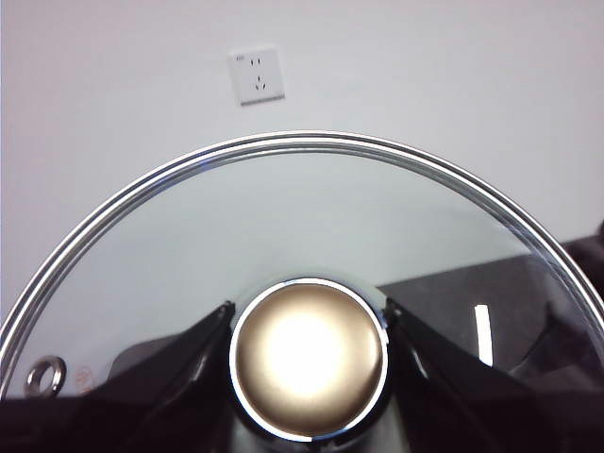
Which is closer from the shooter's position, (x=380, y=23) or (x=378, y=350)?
(x=378, y=350)

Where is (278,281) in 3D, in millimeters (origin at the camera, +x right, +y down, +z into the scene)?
(-8, 15, 115)

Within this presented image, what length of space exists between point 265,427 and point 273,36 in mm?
727

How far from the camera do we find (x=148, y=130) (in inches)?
28.05

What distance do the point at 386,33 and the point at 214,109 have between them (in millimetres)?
325

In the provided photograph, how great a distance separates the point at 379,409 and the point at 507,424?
1.67 inches

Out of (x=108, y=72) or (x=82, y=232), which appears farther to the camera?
(x=108, y=72)

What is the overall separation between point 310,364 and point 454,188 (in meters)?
0.125

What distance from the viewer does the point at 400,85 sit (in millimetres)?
759

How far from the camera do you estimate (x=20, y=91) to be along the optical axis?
69.2cm

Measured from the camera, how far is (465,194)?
0.643ft

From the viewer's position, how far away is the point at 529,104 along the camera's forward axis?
78.7cm

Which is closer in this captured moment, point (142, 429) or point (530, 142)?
point (142, 429)

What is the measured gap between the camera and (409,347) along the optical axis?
0.102m

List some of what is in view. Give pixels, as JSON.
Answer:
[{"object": "lid", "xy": [284, 217]}]

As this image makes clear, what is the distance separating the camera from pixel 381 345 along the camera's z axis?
105 mm

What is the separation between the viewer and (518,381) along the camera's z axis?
3.27 inches

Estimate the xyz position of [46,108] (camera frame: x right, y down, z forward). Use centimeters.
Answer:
(-42.4, -19.3, 69.7)
